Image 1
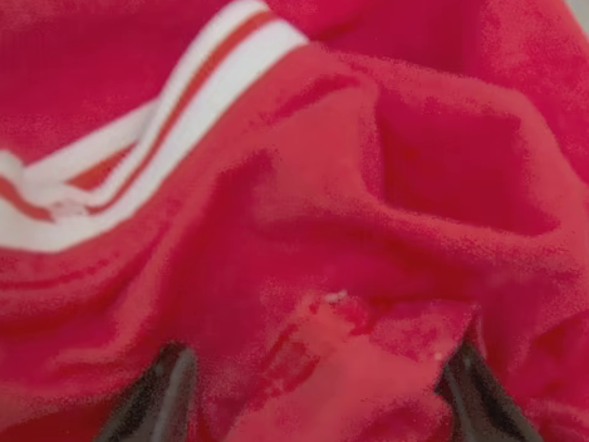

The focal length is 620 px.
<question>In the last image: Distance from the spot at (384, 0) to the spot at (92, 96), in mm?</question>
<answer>Going straight from the spot at (92, 96) to the spot at (384, 0) covers 57 mm.</answer>
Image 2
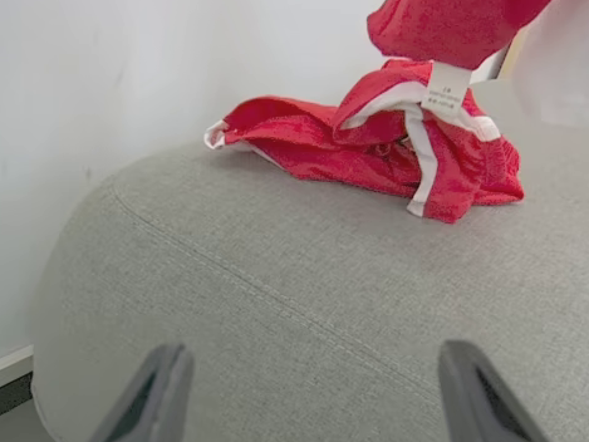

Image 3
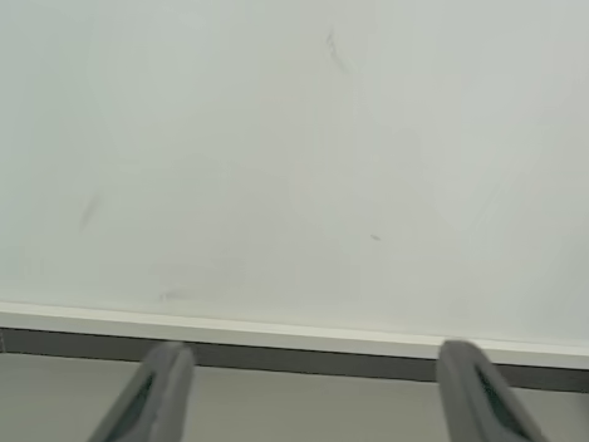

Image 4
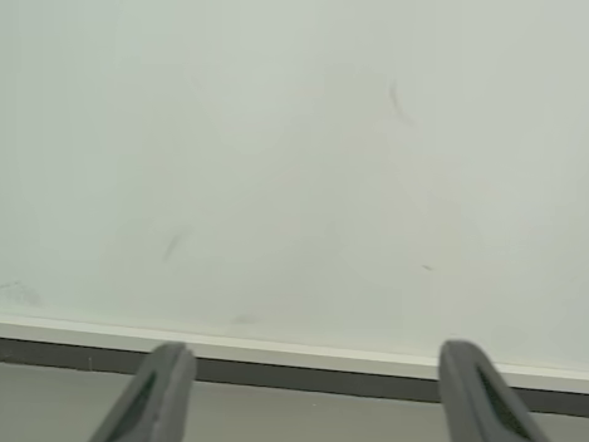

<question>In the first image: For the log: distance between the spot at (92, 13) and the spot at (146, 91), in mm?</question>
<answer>As the crow flies, the spot at (92, 13) to the spot at (146, 91) is 16 mm.</answer>
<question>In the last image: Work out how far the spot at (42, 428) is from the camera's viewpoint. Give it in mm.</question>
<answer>The range from the camera to the spot at (42, 428) is 672 mm.</answer>
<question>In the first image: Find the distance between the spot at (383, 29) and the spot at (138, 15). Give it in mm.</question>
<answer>Between the spot at (383, 29) and the spot at (138, 15), the distance is 45 mm.</answer>
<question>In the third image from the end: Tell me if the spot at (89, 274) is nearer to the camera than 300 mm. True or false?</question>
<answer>false</answer>
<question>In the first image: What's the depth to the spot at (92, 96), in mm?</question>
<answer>The estimated depth of the spot at (92, 96) from the camera is 121 mm.</answer>
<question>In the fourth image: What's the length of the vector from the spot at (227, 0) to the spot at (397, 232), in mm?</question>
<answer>The spot at (397, 232) lies at a distance from the spot at (227, 0) of about 282 mm.</answer>
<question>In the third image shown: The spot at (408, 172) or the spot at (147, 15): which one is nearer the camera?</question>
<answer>In the depth comparison of the spot at (408, 172) and the spot at (147, 15), the closer one is the spot at (147, 15).</answer>
